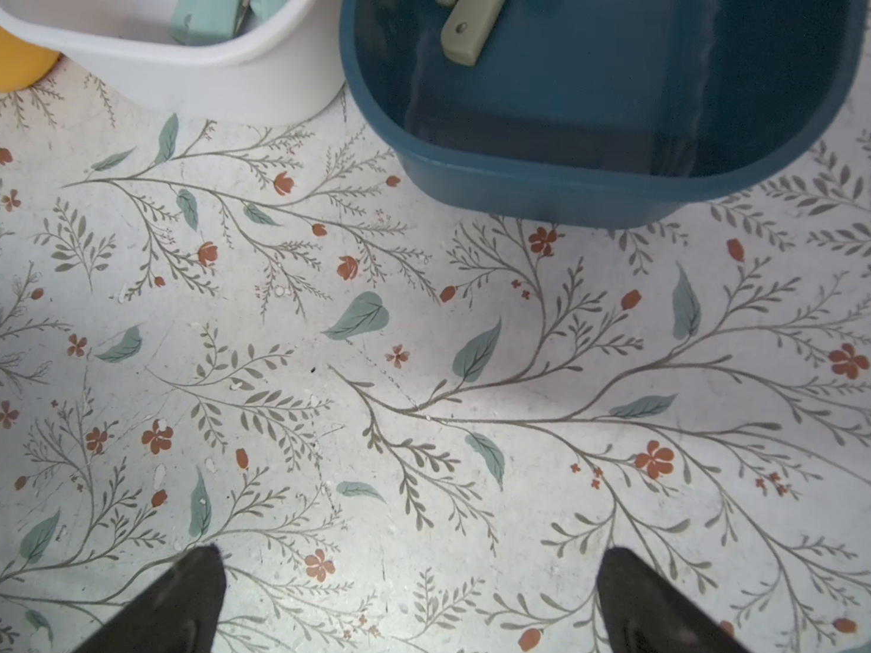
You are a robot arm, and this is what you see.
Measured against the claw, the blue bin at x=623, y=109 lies right.
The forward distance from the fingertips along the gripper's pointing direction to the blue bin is 0.155 m.
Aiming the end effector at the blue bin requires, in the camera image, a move up.
